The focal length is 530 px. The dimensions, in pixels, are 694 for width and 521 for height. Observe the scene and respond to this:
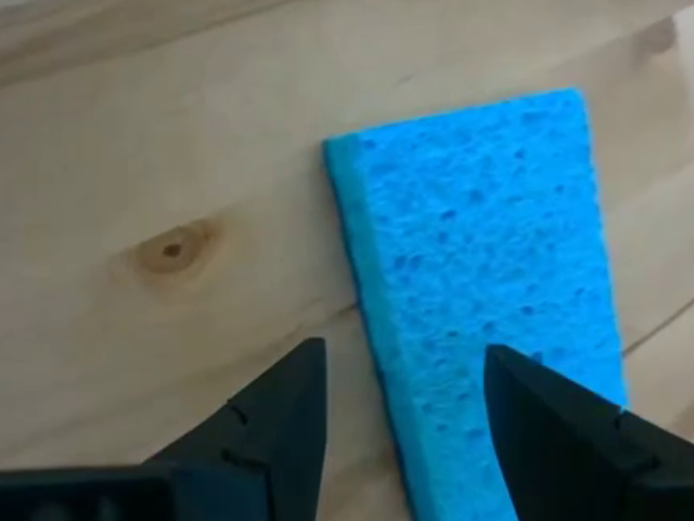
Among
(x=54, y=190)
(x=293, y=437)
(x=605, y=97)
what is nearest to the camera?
(x=293, y=437)

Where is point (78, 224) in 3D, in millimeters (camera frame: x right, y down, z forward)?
(-56, -8, 111)

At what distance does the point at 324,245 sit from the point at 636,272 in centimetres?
10.2

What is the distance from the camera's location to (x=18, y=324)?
0.107 metres

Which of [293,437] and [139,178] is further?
[139,178]

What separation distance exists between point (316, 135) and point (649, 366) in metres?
0.129

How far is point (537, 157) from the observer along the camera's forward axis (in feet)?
0.418

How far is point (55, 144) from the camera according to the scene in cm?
10.8

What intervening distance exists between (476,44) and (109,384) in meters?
0.122

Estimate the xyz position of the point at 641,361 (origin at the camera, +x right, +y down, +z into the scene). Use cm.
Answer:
(9.5, 3.3, 16.3)

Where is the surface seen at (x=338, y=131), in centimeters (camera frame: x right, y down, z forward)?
(-0.2, -3.1, 12.9)

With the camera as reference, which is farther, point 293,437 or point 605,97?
point 605,97

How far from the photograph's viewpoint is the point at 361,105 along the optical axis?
130 mm

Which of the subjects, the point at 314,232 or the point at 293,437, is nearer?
the point at 293,437

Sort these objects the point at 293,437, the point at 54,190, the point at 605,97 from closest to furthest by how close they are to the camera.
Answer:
the point at 293,437 → the point at 54,190 → the point at 605,97

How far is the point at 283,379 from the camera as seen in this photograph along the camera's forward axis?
0.084m

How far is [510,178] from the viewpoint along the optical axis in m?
0.125

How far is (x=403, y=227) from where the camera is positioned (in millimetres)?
117

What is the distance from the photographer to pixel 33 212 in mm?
107

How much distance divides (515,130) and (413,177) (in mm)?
29

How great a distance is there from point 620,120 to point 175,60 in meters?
0.127

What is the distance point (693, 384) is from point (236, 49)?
17.9cm

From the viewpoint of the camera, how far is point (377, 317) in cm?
12.0
